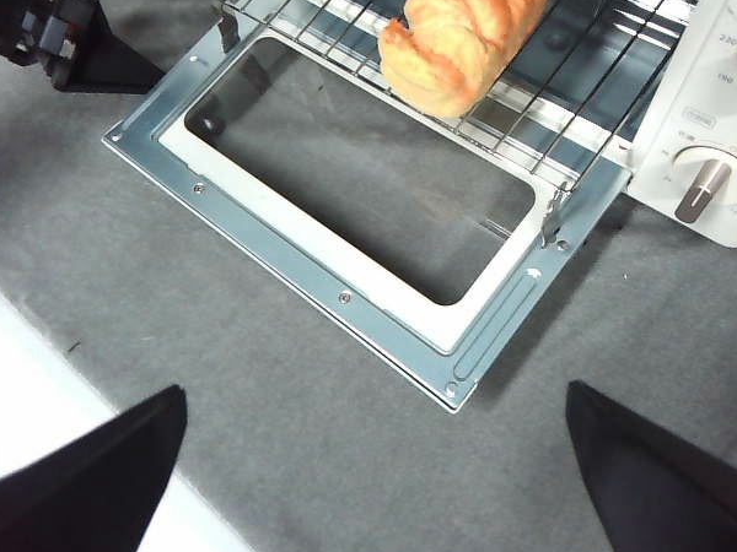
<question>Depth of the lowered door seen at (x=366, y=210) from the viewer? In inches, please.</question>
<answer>About 14.6 inches</answer>
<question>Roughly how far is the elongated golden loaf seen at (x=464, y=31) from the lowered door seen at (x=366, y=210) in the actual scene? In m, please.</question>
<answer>About 0.144 meters</answer>
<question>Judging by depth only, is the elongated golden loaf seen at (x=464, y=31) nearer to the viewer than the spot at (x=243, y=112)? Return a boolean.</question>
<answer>True</answer>
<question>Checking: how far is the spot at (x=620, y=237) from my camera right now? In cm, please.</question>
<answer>About 33.6 centimeters</answer>
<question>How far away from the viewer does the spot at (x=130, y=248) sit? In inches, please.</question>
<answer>About 15.4 inches</answer>
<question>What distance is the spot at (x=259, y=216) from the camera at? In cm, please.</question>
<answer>About 34.5 centimeters</answer>
